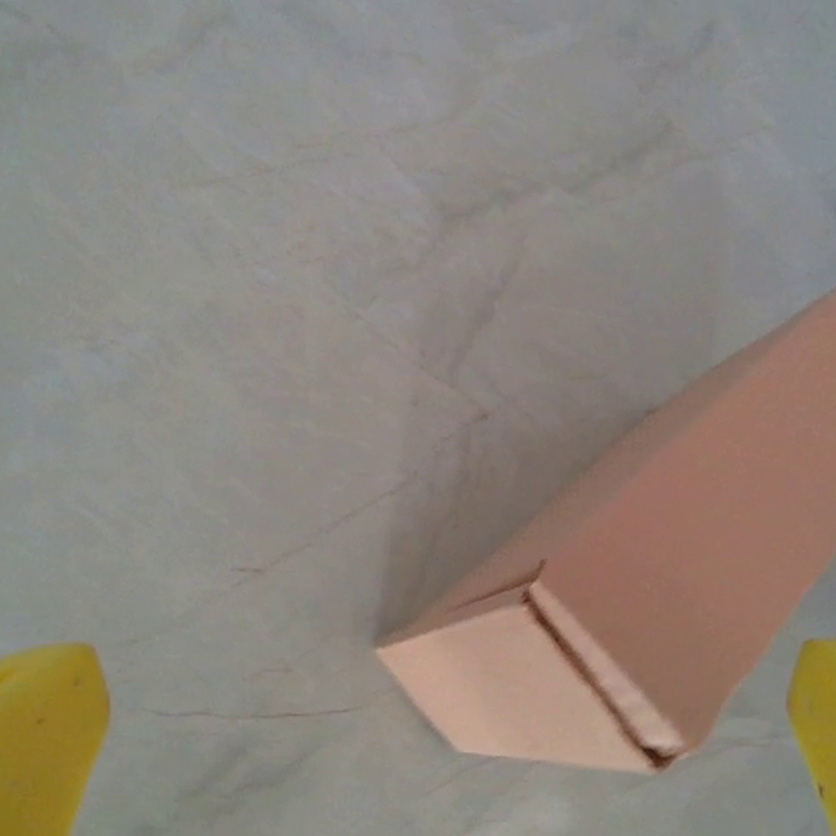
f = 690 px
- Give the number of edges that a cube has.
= Twelve edges
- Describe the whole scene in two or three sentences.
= A plain pinkish-tan box, apparently made of card, lies at an angle on a grey surface with marble-like veins. It runs off the right edge of the picture, and its near end has a slightly open flap. Yellow gripper tips show at the lower left and lower right edges.
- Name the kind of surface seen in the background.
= A grey, marble-look surface
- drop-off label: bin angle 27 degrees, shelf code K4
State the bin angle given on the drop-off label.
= The bin angle is 27 degrees.
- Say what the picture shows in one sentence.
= The picture shows a plain pinkish-tan box on a grey veined surface, with two yellow gripper tips at the lower edges.
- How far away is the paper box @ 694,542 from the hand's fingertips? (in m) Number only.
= 0.062
